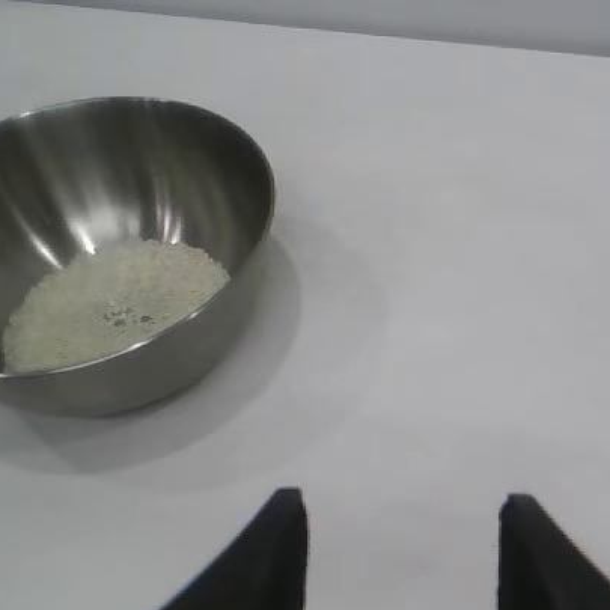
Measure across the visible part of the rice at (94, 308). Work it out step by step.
Actual size ≈ 12.5 cm
Opposite edges: (4, 357), (203, 250)
Size in pixels = √((203 − 4)² + (357 − 250)²) = 226 px
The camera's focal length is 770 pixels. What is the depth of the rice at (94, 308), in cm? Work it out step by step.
Depth = focal length × actual size / size in pixels = 770 × 12.5 / 226 = 42.6 cm
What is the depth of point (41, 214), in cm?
46.6
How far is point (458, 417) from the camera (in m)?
0.405
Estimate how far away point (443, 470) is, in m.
0.385
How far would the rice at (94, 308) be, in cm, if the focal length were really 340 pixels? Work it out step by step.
Depth = focal length × actual size / size in pixels = 340 × 12.5 / 226 = 18.8 cm
